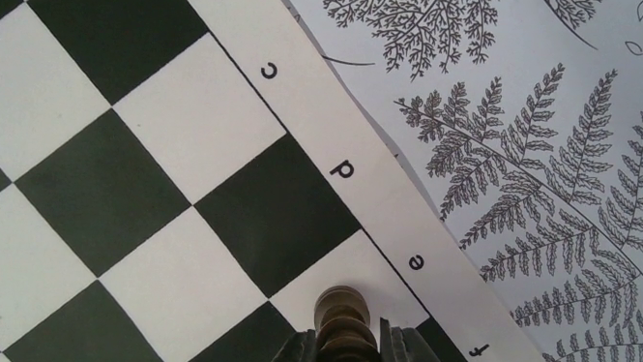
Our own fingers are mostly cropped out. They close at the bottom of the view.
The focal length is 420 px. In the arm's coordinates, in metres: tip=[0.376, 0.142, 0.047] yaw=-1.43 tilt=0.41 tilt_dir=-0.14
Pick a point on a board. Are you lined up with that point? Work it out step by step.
Board: at (175, 188)
Spot straight below the gripper: (355, 354)
Offset right in the image ≈ -0.050 m
Offset up in the image ≈ 0.039 m
Image right, in the arm's axes = (cos(yaw), sin(yaw)) = (cos(-1.43), sin(-1.43)) = (0.140, -0.990)
Image up, in the arm's axes = (-sin(yaw), cos(yaw)) = (0.990, 0.140)
Move = offset right · image right + offset up · image up = -0.050 · (0.140, -0.990) + 0.039 · (0.990, 0.140) = (0.032, 0.055) m
New position = tip + move = (0.376, 0.142) + (0.032, 0.055) = (0.408, 0.197) m
Length of the move = √(0.032² + 0.055²) = 0.064 m
Lined up (within 0.02 m)? 0.064 ≥ 0.02, so no
